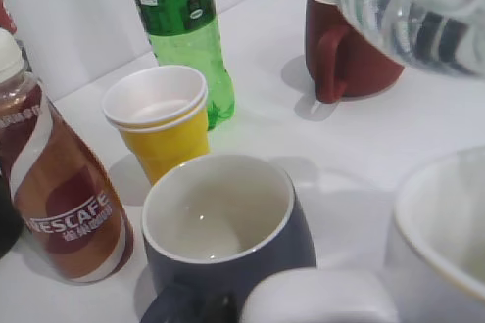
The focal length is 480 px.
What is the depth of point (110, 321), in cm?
29.6
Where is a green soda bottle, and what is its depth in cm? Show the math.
Location: (183, 37)
Endpoints: (156, 59), (220, 45)
Span in the image = sqrt((220 - 156)^2 + (59 - 45)^2) = 66 px
Real span ≈ 5.4 cm
Distance from the camera = focal length * real span / span in the image = 480 * 5.4 / 66 = 39.3 cm
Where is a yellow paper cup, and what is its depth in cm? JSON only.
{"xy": [158, 119], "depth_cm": 30.6}
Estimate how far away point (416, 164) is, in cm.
35.2
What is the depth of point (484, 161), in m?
0.123
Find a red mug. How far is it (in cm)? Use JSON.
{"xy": [344, 51], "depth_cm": 39.6}
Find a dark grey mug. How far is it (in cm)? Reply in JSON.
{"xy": [222, 227], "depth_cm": 28.6}
